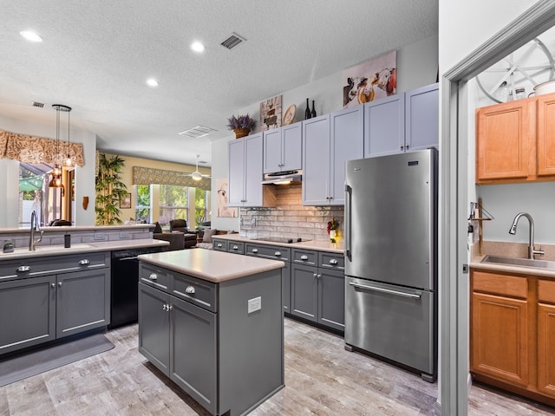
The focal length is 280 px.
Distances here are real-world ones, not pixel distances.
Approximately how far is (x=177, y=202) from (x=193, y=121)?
5.03 metres

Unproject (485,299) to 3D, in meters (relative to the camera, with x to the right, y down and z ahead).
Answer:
(1.53, 0.67, 2.06)

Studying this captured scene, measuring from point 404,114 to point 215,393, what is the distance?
276 cm

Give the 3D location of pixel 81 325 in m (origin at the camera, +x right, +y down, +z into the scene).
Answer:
(-1.97, 1.18, 2.81)

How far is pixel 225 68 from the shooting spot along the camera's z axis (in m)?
3.53

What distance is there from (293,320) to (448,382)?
1.91 metres

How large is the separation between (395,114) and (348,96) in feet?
3.02

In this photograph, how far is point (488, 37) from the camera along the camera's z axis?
1.39m

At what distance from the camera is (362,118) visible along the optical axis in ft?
9.88

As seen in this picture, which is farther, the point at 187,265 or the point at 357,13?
the point at 357,13

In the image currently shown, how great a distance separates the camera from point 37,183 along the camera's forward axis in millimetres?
6293

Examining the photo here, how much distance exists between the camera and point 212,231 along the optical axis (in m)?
6.04

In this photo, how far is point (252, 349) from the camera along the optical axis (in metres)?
1.82

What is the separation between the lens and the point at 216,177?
6.30 m

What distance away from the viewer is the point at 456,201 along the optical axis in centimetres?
172

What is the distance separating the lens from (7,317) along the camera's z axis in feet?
7.88

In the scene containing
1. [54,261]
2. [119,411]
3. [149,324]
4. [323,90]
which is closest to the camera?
[119,411]

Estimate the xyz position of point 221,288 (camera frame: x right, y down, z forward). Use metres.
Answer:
(-0.33, 0.47, 1.65)

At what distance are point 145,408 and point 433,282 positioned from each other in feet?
7.31

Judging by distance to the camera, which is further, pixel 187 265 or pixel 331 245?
pixel 331 245

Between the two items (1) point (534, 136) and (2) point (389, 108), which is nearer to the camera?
(1) point (534, 136)

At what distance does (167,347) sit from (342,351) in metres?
1.56

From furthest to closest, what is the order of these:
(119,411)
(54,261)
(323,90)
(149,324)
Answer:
(323,90) → (54,261) → (149,324) → (119,411)
